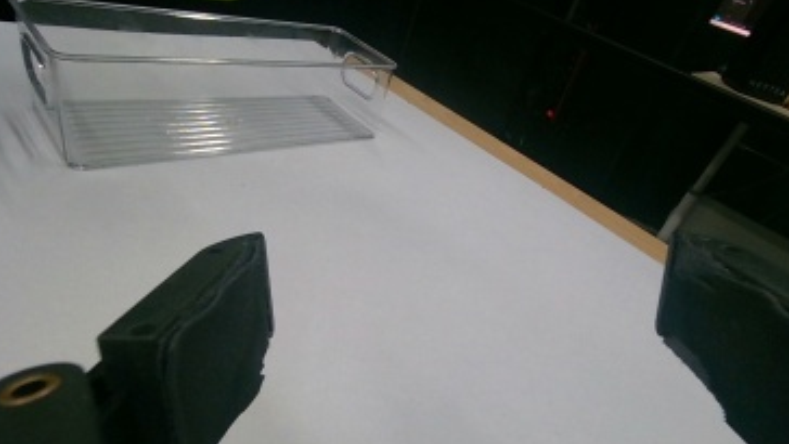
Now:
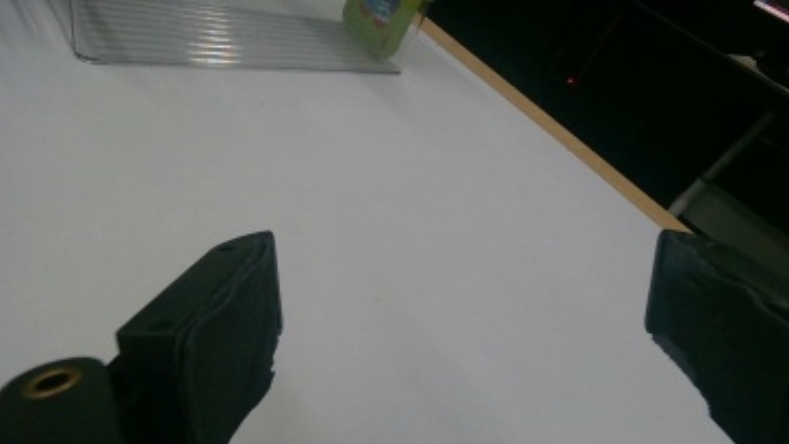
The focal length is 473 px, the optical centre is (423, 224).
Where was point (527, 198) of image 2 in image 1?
[507, 240]
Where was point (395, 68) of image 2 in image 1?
[369, 132]
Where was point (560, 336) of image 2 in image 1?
[550, 373]
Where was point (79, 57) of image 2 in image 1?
[71, 166]
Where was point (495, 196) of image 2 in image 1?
[475, 242]
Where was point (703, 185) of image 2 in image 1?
[693, 197]
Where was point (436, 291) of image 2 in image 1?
[424, 344]
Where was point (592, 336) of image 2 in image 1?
[582, 369]
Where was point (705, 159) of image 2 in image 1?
[691, 172]
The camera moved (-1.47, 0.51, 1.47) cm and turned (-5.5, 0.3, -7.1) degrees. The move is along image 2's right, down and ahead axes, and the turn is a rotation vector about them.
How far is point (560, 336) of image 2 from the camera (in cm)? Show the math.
In image 1: (550, 373)
Lens distortion: small
Corrected for the turn = (550, 373) rotated by (5.5, -0.3, 7.1) degrees = (528, 338)
Parallax in x = 528 - 560 = -32 px
Pixels from centre = 528 - 423 = 105 px
Depth = (focal length * move right - pixels from centre * move ahead) / parallax = (473 * (-1.47) - 105 * 1.47) / (-32) = (-695.31 - 154.35) / (-32) = -849.66 / (-32) = 26.6 cm
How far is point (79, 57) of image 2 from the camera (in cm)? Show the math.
In image 1: (71, 166)
Lens distortion: small
Corrected for the turn = (71, 166) rotated by (5.5, -0.3, 7.1) degrees = (73, 74)
Parallax in y = 74 - 57 = 17 px
Pixels from centre = 74 - 224 = -150 px
Depth = (focal length * move down - pixels from centre * move ahead) / parallax = (473 * 0.51 - (-150) * 1.47) / 17 = (241.23 - (-220.5)) / 17 = 461.73 / 17 = 27.2 cm
